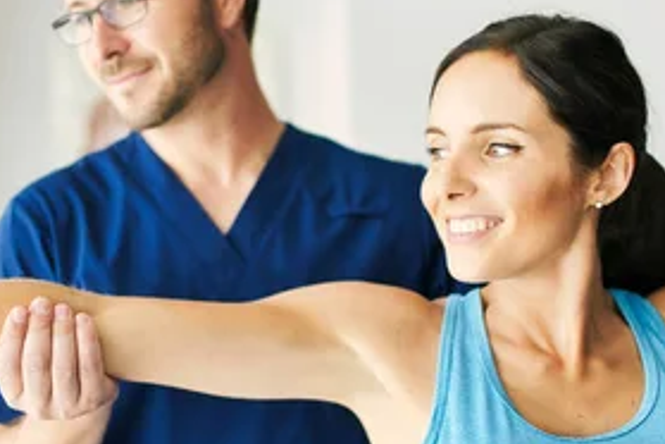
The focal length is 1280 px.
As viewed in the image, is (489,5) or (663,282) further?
(489,5)

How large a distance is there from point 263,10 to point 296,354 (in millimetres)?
2387

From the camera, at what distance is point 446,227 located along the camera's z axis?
1163 mm

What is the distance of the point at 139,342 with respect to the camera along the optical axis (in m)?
1.11

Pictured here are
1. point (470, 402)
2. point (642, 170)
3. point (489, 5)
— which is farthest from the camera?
point (489, 5)

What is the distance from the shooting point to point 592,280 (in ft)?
4.19

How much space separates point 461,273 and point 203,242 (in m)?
0.42

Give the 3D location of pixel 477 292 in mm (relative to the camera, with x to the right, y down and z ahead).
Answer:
(143, 70, 1274)

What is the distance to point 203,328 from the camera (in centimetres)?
113

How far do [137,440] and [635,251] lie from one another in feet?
1.91

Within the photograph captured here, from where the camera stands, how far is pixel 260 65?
137 inches

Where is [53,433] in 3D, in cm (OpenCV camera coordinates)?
(-29, 22, 131)

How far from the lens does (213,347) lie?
1132 millimetres

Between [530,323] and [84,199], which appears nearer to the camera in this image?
[530,323]

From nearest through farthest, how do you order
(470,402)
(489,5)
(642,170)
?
(470,402), (642,170), (489,5)

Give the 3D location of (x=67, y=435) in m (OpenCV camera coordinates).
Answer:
(-0.27, 0.22, 1.31)

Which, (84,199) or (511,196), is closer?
(511,196)

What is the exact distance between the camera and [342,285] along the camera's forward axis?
1.24 m

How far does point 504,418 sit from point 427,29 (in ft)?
7.42

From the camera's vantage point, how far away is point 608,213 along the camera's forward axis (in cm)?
133

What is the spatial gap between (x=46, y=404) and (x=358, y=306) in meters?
0.31

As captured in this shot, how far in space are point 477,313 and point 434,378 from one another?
0.30ft

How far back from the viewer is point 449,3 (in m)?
3.27
